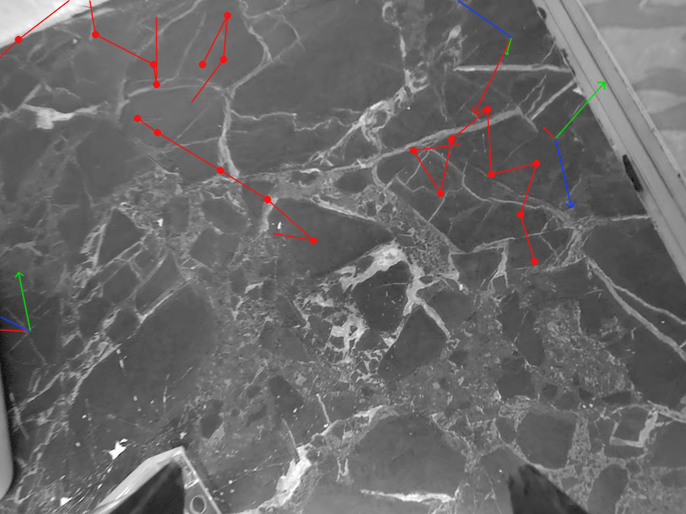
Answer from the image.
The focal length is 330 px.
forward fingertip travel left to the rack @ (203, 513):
7.4 centimeters
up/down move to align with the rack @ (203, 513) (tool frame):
13.8 centimeters down
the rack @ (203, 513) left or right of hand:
left
